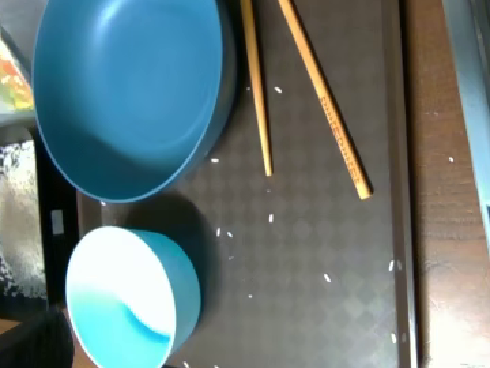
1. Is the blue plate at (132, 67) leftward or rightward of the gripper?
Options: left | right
left
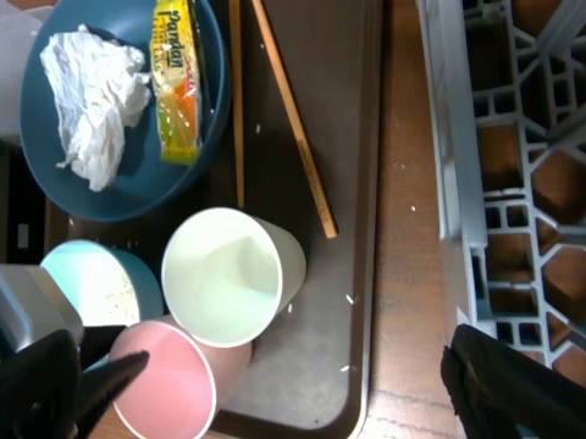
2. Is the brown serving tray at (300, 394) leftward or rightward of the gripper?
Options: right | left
right
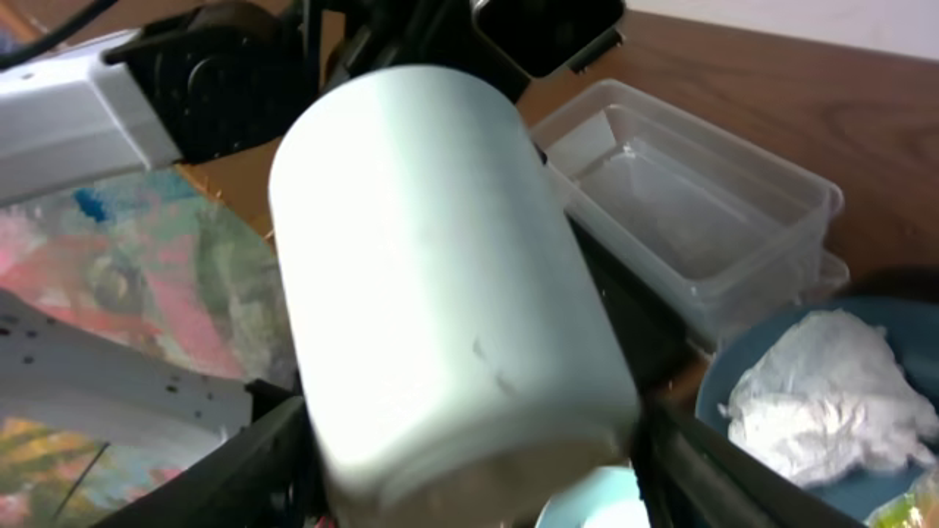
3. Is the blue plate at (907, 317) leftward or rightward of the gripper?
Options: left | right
right
